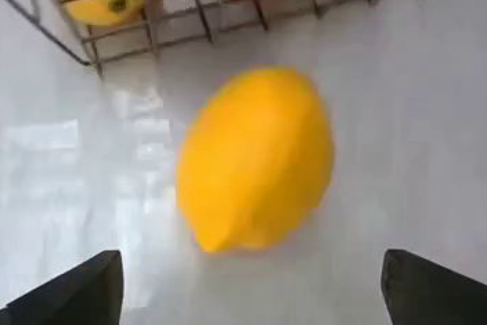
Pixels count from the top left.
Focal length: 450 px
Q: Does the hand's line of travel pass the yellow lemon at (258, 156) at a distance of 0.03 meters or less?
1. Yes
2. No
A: 1.
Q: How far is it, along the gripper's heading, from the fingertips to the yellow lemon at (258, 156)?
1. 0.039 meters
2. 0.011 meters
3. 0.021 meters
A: 1.
